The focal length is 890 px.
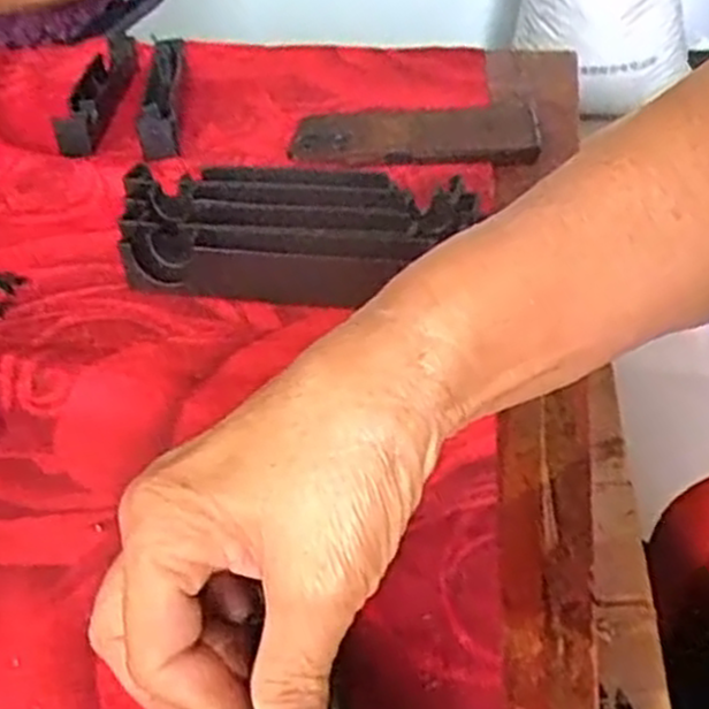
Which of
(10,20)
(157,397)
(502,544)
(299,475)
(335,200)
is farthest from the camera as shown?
(10,20)

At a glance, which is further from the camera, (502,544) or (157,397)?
(157,397)

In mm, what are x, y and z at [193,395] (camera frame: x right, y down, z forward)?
(-70, 18, 387)

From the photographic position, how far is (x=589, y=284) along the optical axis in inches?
10.71

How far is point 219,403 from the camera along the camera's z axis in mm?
386

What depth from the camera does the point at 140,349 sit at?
416mm

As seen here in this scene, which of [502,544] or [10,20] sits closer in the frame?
[502,544]

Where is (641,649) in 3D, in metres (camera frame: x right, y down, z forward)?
(0.094, 0.097, 0.298)

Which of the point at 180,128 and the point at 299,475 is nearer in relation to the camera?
the point at 299,475

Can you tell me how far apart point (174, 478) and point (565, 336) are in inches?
4.91

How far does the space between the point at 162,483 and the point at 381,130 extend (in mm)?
396

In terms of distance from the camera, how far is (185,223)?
465 millimetres

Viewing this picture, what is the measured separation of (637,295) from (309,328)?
18.1cm

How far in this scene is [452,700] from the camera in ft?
0.883

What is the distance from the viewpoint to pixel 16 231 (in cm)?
52.3

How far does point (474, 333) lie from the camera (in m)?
0.249

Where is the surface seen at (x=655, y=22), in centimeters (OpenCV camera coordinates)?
(55.5, -61.2, 163.0)

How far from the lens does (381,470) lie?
0.231m

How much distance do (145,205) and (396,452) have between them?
0.303 metres

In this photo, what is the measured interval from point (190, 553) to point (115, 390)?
16.6cm

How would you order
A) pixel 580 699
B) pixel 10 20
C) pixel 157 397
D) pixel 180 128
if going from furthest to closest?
pixel 10 20
pixel 180 128
pixel 157 397
pixel 580 699

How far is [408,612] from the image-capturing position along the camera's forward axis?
0.960 feet

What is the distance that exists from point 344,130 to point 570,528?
1.170 ft
